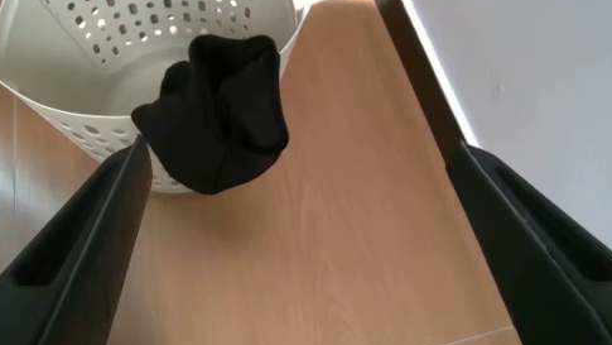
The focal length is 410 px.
Which is closer to the camera if you compare the point at (246,252) and the point at (552,159)?
Answer:
The point at (552,159)
How far does the point at (480,321) lie from the point of view of this shot, in inches?
Answer:
Around 28.9 in
Camera distance of the point at (244,239), in inches?
Answer:
Around 28.8 in
Please verify whether the lens is less than 20 in from the point at (164,63).
Answer:
No
Depth estimate for the point at (27,181), please. In inches, please.
Answer:
Around 28.3 in
